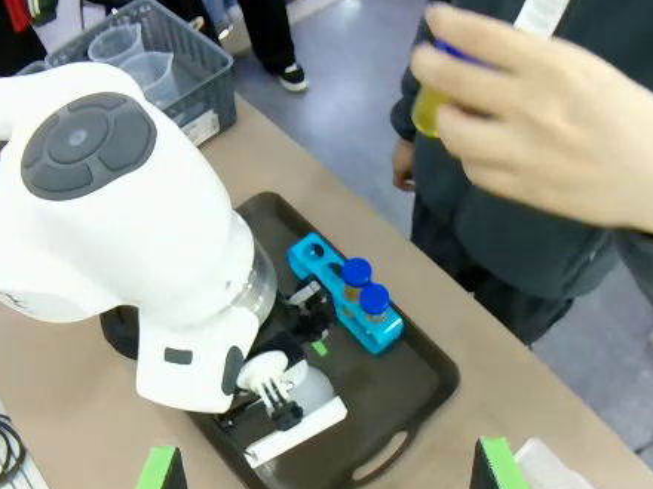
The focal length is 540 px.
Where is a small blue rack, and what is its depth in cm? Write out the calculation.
Location: (312, 255)
Opposite edges: (295, 244), (393, 341)
Apparent size = √((393 - 295)² + (341 - 244)²) = 138 px
Physical size ≈ 17.5 cm
Depth = focal length · physical size / apparent size = 540 · 17.5 / 138 = 68.5 cm
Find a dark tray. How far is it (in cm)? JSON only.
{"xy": [395, 388], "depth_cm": 66.1}
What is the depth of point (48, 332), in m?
0.718
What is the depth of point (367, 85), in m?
2.130
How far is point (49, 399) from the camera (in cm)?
67.8
